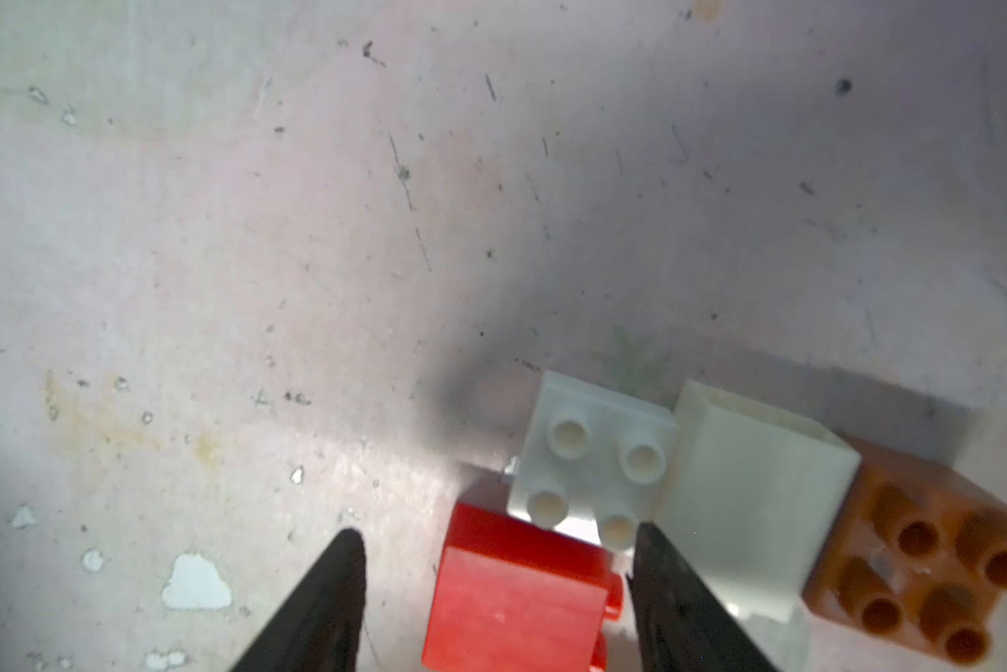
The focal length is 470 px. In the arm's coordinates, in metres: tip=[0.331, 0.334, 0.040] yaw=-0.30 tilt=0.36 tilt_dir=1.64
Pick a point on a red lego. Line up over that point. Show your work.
Red lego: pixel (520, 590)
Where the gripper would land: (498, 480)
Gap right in the picture ≈ 0.006 m
Gap up in the picture ≈ -0.017 m
Picture right, in the arm's axes = (cos(yaw), sin(yaw)) = (cos(-0.30), sin(-0.30)) = (0.955, -0.296)
Picture up, in the arm's axes = (-sin(yaw), cos(yaw)) = (0.296, 0.955)
Move = gap right × picture right + gap up × picture up = 0.006 × (0.955, -0.296) + (-0.017) × (0.296, 0.955) = (0.001, -0.018) m
New position = tip + move = (0.331, 0.334) + (0.001, -0.018) = (0.332, 0.316) m
Distance to move = √(0.001² + (-0.018)²) = 0.018 m
Lined up before moving (within 0.02 m)? 0.018 < 0.02, so yes
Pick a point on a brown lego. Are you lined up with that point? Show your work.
Brown lego: pixel (923, 547)
Where the gripper would land: (498, 480)
Gap right in the picture ≈ 0.083 m
Gap up in the picture ≈ 0.004 m
Picture right, in the arm's axes = (cos(yaw), sin(yaw)) = (cos(-0.30), sin(-0.30)) = (0.955, -0.296)
Picture up, in the arm's axes = (-sin(yaw), cos(yaw)) = (0.296, 0.955)
Move = gap right × picture right + gap up × picture up = 0.083 × (0.955, -0.296) + 0.004 × (0.296, 0.955) = (0.080, -0.021) m
New position = tip + move = (0.331, 0.334) + (0.080, -0.021) = (0.411, 0.313) m
Distance to move = √(0.080² + (-0.021)²) = 0.083 m
Lined up (within 0.02 m)? 0.083 ≥ 0.02, so no
